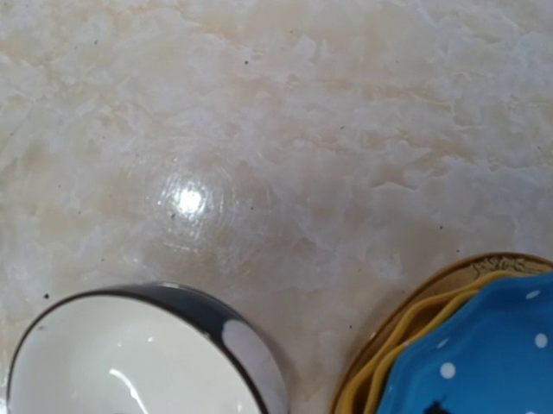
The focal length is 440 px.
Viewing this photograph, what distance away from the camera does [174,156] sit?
10.03 inches

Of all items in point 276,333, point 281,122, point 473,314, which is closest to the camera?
point 473,314

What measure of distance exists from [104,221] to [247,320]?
3.94 inches

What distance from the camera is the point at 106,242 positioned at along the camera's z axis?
0.245 m

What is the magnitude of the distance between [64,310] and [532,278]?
0.647 feet

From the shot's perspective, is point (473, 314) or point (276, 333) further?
point (276, 333)

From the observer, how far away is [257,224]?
0.250 m

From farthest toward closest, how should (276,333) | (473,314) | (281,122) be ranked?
(281,122) → (276,333) → (473,314)

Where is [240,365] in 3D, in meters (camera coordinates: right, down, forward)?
(-0.010, 0.049, 0.133)

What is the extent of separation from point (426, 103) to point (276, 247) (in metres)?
0.132

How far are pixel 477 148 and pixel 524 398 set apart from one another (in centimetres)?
15.3

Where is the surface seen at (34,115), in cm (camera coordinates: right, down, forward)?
(-15.1, -5.8, 25.6)

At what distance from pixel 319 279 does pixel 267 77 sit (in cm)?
12.6

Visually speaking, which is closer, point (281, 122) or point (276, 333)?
point (276, 333)

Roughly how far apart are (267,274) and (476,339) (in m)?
0.115

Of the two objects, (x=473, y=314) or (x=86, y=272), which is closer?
(x=473, y=314)

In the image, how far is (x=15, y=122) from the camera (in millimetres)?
254

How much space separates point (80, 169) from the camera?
251 mm

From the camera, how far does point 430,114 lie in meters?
0.266

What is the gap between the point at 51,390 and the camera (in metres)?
0.161

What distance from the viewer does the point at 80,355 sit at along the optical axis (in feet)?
0.540

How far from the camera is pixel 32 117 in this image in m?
0.255

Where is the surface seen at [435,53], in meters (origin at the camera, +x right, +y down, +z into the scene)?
(0.108, -0.102, 0.273)
